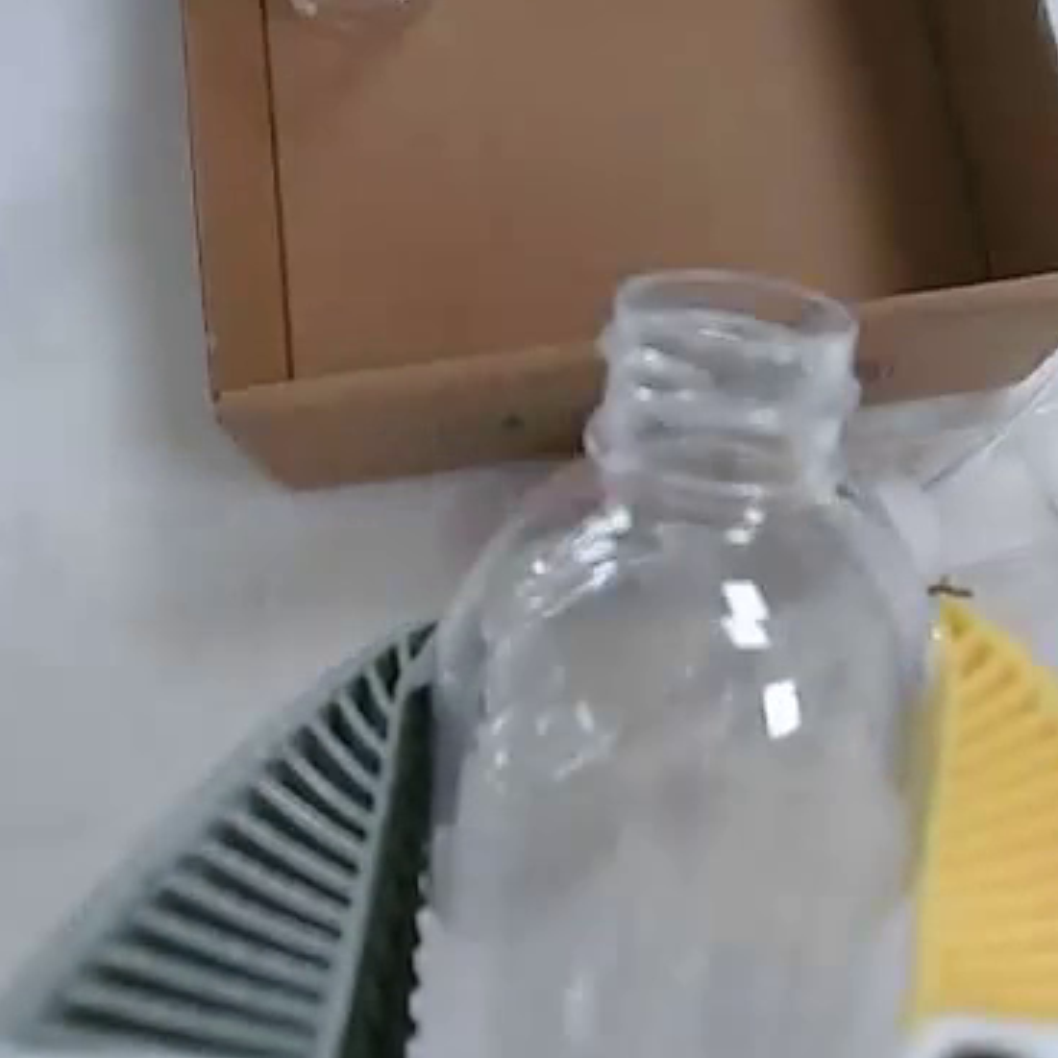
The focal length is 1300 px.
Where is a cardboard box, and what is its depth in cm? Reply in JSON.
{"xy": [736, 24], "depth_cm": 30.2}
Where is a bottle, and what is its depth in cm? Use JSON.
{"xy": [742, 817], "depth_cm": 12.1}
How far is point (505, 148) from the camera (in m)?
0.29
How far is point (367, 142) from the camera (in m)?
0.29
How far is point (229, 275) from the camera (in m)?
0.24
